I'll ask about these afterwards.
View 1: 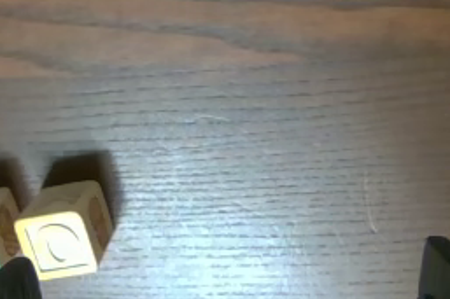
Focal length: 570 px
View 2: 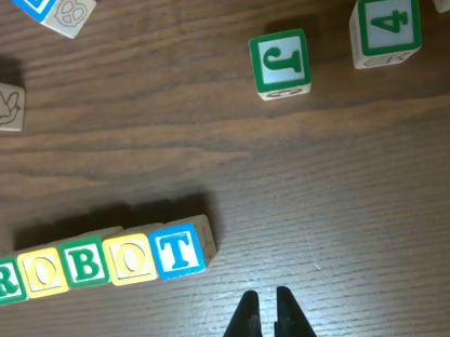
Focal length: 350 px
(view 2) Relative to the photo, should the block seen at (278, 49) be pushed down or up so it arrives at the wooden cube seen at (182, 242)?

down

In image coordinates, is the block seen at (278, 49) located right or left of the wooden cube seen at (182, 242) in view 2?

right

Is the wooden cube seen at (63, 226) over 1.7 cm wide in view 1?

yes

